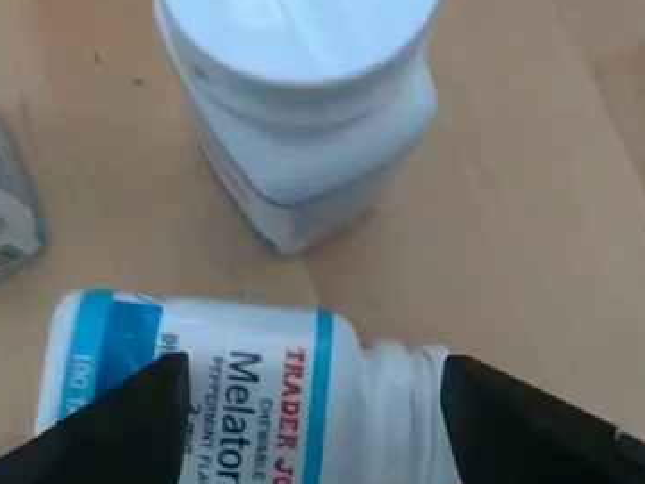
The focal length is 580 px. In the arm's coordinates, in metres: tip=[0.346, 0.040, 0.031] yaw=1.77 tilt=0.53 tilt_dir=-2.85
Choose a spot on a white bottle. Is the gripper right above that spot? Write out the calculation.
White bottle: at (229, 434)
Going straight down, the gripper lands at: (321, 381)
Offset right in the image ≈ -0.017 m
Offset up in the image ≈ -0.010 m
Image right, in the arm's axes = (cos(yaw), sin(yaw)) = (cos(1.77), sin(1.77)) = (-0.198, 0.980)
Image up, in the arm's axes = (-sin(yaw), cos(yaw)) = (-0.980, -0.198)
Move = offset right * image right + offset up * image up = -0.017 * (-0.198, 0.980) + (-0.010) * (-0.980, -0.198) = (0.013, -0.015) m
New position = tip + move = (0.346, 0.040) + (0.013, -0.015) = (0.359, 0.025) m
Length of the move = sqrt(0.013^2 + (-0.015)^2) = 0.01985 m
Lined up (within 0.02 m)? 0.01985 < 0.02, so yes
